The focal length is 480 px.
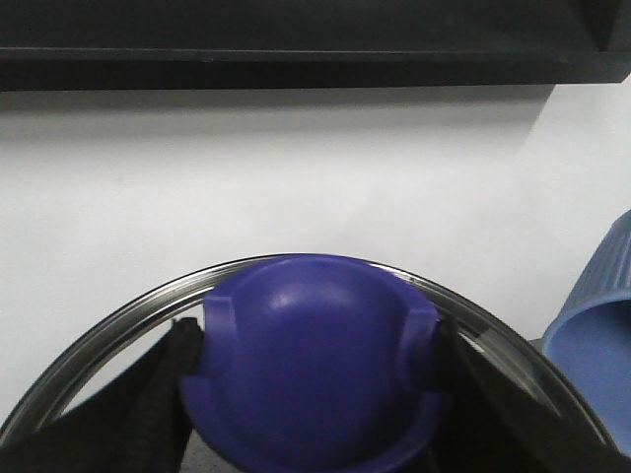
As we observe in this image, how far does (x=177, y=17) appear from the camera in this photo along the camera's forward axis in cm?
27.5

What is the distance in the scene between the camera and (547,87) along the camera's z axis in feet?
1.440

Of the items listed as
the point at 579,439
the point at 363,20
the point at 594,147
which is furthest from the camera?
the point at 594,147

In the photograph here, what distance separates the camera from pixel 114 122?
0.339m

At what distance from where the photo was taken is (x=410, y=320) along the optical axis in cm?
11.5

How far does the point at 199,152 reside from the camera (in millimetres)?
365

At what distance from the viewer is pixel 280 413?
110 mm

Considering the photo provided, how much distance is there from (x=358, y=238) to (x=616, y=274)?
26.9cm

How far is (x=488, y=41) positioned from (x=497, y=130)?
119 mm

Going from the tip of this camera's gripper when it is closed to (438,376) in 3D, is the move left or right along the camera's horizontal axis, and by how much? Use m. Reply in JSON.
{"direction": "right", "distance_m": 0.027}

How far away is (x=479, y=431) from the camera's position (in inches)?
3.67

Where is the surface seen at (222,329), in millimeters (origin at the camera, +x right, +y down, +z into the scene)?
(-22, 26, 112)

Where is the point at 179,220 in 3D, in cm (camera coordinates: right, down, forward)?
(-10.7, 0.3, 38.1)

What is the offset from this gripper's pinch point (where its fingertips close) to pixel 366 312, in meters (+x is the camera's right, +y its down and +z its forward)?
(0.013, -0.008, 0.009)

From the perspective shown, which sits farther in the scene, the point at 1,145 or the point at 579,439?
the point at 1,145

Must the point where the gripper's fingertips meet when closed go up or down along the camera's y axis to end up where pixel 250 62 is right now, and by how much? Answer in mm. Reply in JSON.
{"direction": "up", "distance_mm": 122}

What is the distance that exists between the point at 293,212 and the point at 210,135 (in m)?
0.094

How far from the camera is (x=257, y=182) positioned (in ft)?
1.277

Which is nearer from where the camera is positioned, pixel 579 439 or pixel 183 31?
pixel 579 439

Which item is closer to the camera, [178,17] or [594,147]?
[178,17]

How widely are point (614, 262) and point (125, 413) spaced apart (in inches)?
7.12

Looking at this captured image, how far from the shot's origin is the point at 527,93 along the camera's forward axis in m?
0.435

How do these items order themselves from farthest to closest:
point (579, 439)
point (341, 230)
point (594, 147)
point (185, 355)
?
point (594, 147)
point (341, 230)
point (185, 355)
point (579, 439)

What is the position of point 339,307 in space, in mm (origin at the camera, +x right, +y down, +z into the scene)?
(6, 24, 127)

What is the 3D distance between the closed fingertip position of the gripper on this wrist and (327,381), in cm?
0.7

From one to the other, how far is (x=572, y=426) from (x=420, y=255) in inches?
15.64

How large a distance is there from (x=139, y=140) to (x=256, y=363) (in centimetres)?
27.3
